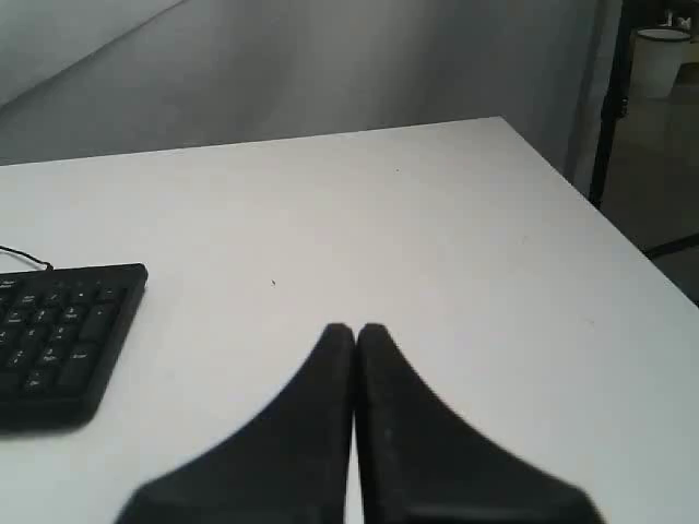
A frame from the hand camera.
When you look at this picture and think about how far things are from the camera, which would you say is nearer, the black stand pole at <618, 87> or the spot at pixel <529, 344>? the spot at pixel <529, 344>
Depth to the spot at pixel <642, 282>, please. Give it in cm. approximately 39.8 cm
At what distance from the camera does the spot at pixel <96, 342> appear (cm)? approximately 35.1 cm
